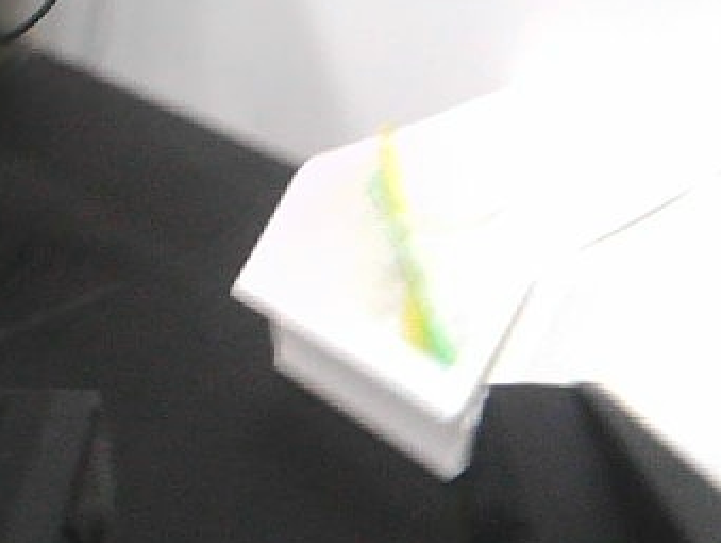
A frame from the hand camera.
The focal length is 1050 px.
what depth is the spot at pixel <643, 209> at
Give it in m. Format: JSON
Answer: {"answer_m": 0.656}
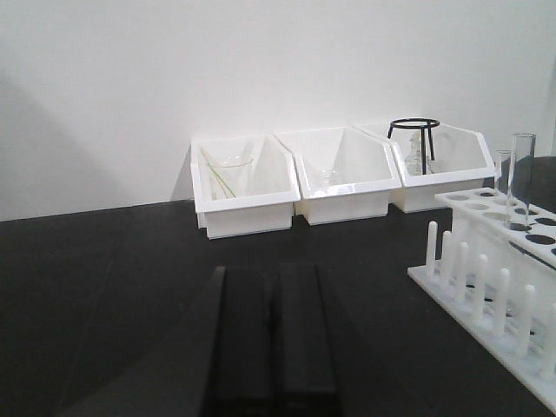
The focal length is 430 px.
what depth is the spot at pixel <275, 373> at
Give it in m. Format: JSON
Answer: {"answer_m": 0.076}
